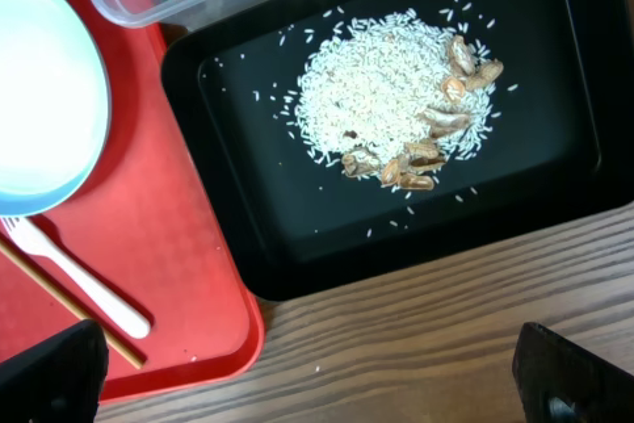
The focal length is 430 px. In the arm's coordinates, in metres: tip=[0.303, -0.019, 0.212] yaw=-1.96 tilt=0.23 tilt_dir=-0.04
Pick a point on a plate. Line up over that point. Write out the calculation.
Plate: at (3, 87)
Going straight down, the gripper lands at: (335, 170)
Gap right in the picture ~ -0.252 m
Gap up in the picture ~ 0.058 m
Picture right, in the arm's axes = (cos(yaw), sin(yaw)) = (cos(-1.96), sin(-1.96)) = (-0.379, -0.925)
Picture up, in the arm's axes = (-sin(yaw), cos(yaw)) = (0.925, -0.379)
Move = gap right * picture right + gap up * picture up = -0.252 * (-0.379, -0.925) + 0.058 * (0.925, -0.379) = (0.149, 0.211) m
New position = tip + move = (0.303, -0.019) + (0.149, 0.211) = (0.452, 0.192) m
Distance to move = sqrt(0.149**2 + 0.211**2) = 0.258 m
Already lined up (within 0.02 m)? 0.258 >= 0.02, so no
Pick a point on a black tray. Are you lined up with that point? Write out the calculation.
Black tray: at (563, 166)
Going straight down, the gripper lands at: (335, 170)
Gap right in the picture ~ 0.157 m
Gap up in the picture ~ 0.008 m
Picture right, in the arm's axes = (cos(yaw), sin(yaw)) = (cos(-1.96), sin(-1.96)) = (-0.379, -0.925)
Picture up, in the arm's axes = (-sin(yaw), cos(yaw)) = (0.925, -0.379)
Move = gap right * picture right + gap up * picture up = 0.157 * (-0.379, -0.925) + 0.008 * (0.925, -0.379) = (-0.052, -0.148) m
New position = tip + move = (0.303, -0.019) + (-0.052, -0.148) = (0.251, -0.167) m
Distance to move = sqrt((-0.052)**2 + (-0.148)**2) = 0.157 m
Lined up (within 0.02 m)? 0.157 >= 0.02, so no
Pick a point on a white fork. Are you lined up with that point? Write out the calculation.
White fork: at (29, 238)
Going straight down, the gripper lands at: (335, 170)
Gap right in the picture ~ -0.244 m
Gap up in the picture ~ -0.061 m
Picture right, in the arm's axes = (cos(yaw), sin(yaw)) = (cos(-1.96), sin(-1.96)) = (-0.379, -0.925)
Picture up, in the arm's axes = (-sin(yaw), cos(yaw)) = (0.925, -0.379)
Move = gap right * picture right + gap up * picture up = -0.244 * (-0.379, -0.925) + (-0.061) * (0.925, -0.379) = (0.036, 0.249) m
New position = tip + move = (0.303, -0.019) + (0.036, 0.249) = (0.339, 0.230) m
Distance to move = sqrt(0.036**2 + 0.249**2) = 0.252 m
Lined up (within 0.02 m)? 0.252 >= 0.02, so no
